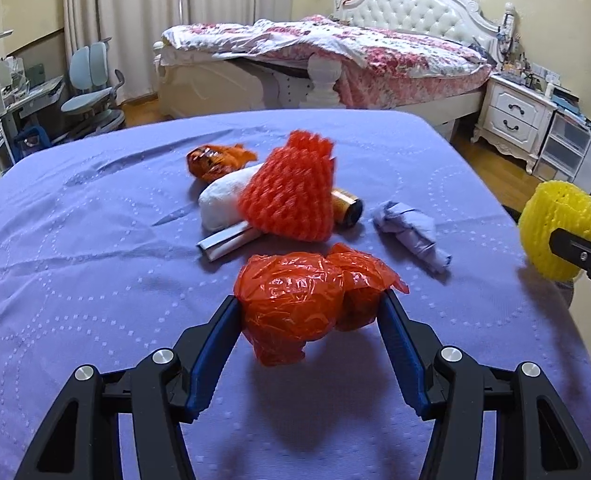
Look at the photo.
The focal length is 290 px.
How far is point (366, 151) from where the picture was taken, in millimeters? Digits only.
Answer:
306
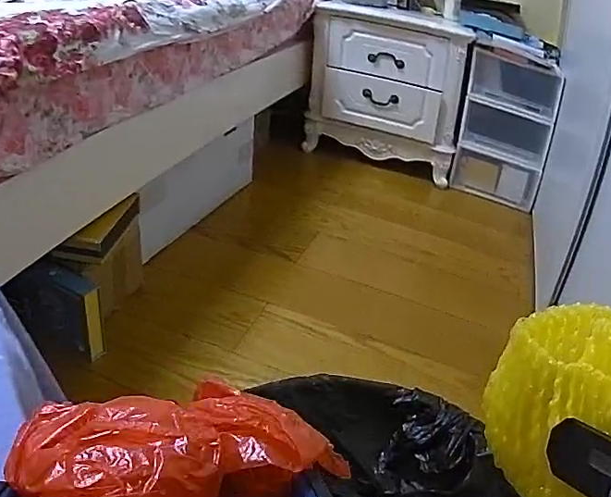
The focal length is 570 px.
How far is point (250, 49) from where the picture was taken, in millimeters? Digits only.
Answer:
1446
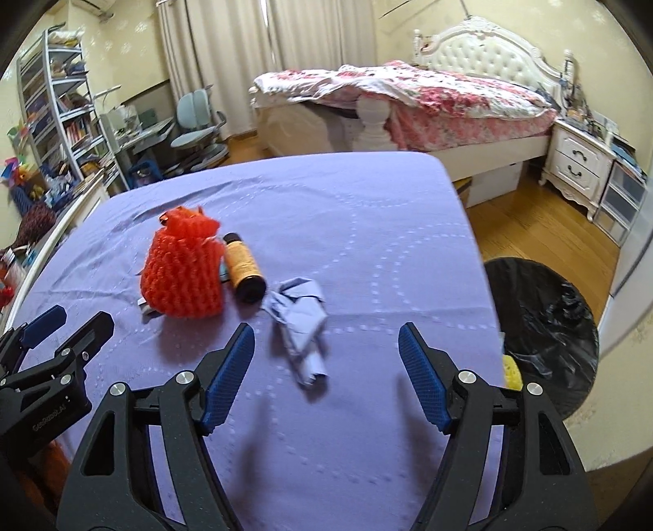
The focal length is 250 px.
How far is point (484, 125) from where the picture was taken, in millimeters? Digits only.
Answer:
781
